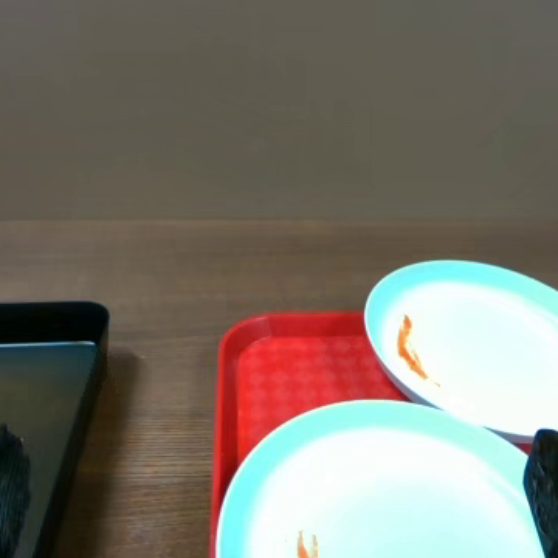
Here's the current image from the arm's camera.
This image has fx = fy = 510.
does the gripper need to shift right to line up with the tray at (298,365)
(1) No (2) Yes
2

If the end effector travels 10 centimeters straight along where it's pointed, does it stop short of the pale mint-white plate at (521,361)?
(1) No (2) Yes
2

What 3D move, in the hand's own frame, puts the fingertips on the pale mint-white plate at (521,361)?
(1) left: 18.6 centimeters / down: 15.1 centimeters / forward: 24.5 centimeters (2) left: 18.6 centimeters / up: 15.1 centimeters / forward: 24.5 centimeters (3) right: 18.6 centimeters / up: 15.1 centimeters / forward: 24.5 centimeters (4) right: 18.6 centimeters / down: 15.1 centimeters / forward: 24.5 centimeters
4

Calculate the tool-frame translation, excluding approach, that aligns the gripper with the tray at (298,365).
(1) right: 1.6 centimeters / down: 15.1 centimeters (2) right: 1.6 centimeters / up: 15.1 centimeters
1

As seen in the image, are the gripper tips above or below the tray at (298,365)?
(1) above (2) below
2

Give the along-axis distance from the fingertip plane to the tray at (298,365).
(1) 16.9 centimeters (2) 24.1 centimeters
2

